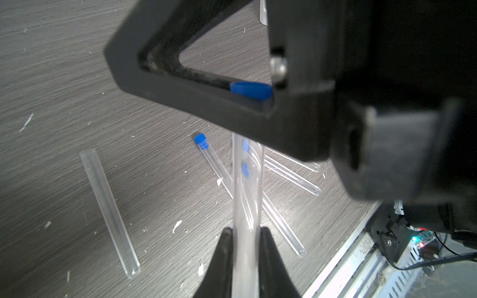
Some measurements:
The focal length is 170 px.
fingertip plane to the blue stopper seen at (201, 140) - 0.151 m.
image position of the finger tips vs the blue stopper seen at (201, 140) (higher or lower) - Lower.
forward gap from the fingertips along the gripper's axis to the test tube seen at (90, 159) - 0.108 m.
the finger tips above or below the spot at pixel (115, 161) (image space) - Below.
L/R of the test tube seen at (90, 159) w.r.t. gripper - Left.
